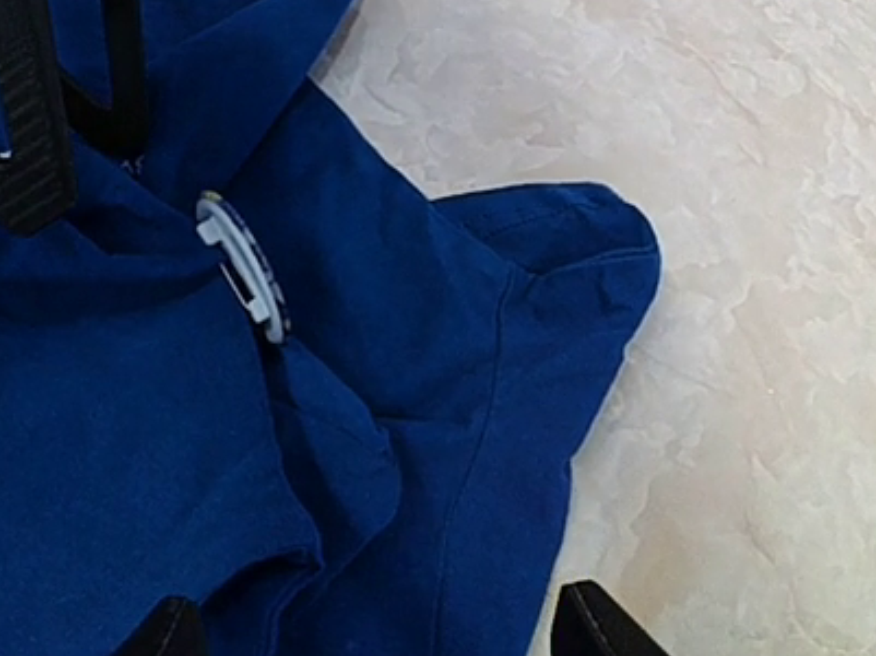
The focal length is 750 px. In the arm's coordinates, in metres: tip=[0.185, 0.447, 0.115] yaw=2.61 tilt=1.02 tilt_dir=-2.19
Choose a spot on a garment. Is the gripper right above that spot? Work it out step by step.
Garment: at (5, 440)
Going straight down, the gripper lands at: (327, 647)
Offset right in the picture ≈ -0.067 m
Offset up in the picture ≈ 0.033 m
Picture right, in the arm's axes = (cos(yaw), sin(yaw)) = (cos(2.61), sin(2.61)) = (-0.862, 0.507)
Picture up, in the arm's axes = (-sin(yaw), cos(yaw)) = (-0.507, -0.862)
Move = offset right * picture right + offset up * picture up = -0.067 * (-0.862, 0.507) + 0.033 * (-0.507, -0.862) = (0.041, -0.062) m
Target = tip + move = (0.185, 0.447) + (0.041, -0.062) = (0.226, 0.385) m
Length of the move = sqrt(0.041^2 + (-0.062)^2) = 0.074 m
Lined up (within 0.02 m)? 0.074 >= 0.02, so no
